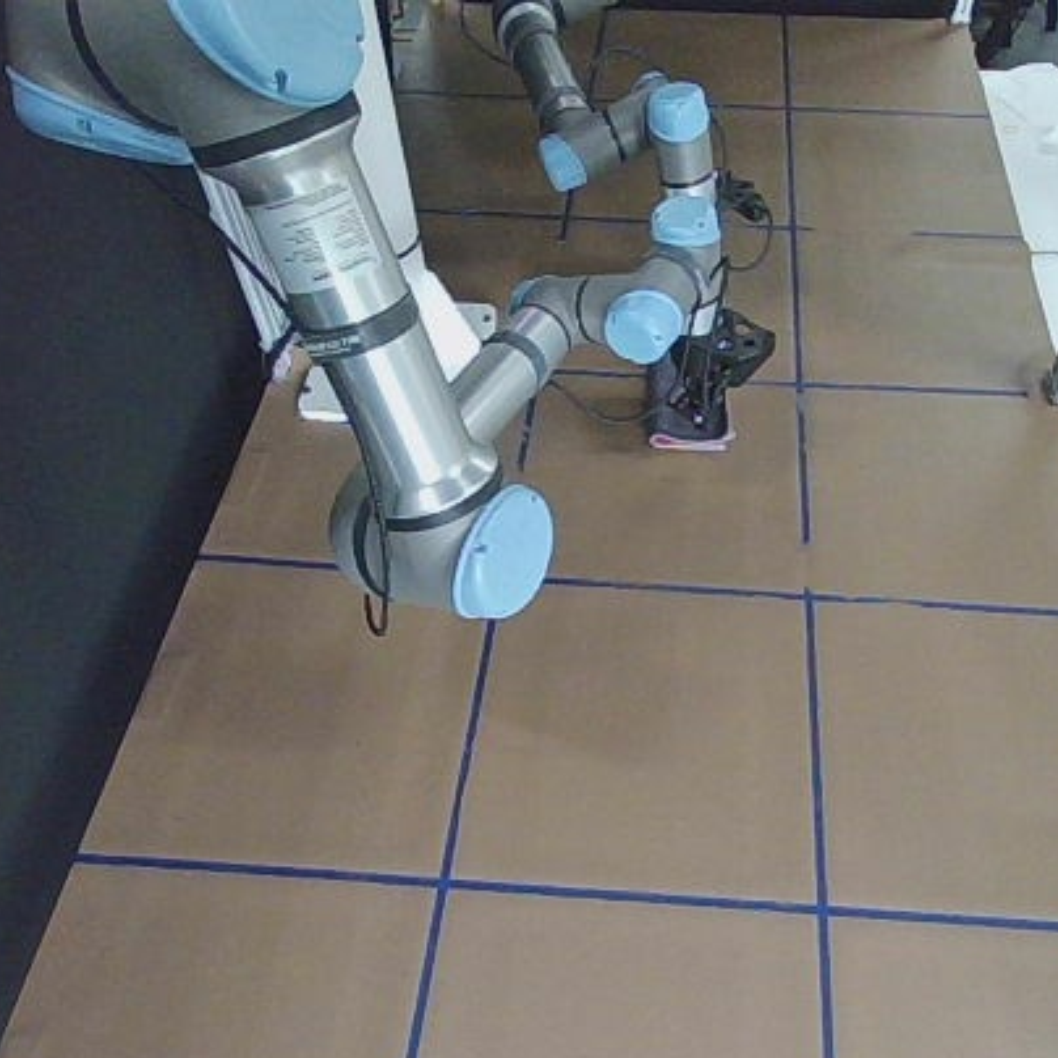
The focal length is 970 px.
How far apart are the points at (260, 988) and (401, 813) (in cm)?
21.9
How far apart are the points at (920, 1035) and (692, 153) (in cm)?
109.0
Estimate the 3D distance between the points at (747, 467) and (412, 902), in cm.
73.4
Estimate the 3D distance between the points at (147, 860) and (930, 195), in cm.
164.8
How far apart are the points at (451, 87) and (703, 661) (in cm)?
144.1
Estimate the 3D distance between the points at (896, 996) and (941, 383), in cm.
91.3
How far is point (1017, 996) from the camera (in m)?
0.956
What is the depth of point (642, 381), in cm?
145.9
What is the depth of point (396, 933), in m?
0.991
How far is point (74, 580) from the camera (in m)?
1.153
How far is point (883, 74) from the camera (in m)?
2.003
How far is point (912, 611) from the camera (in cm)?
122.5
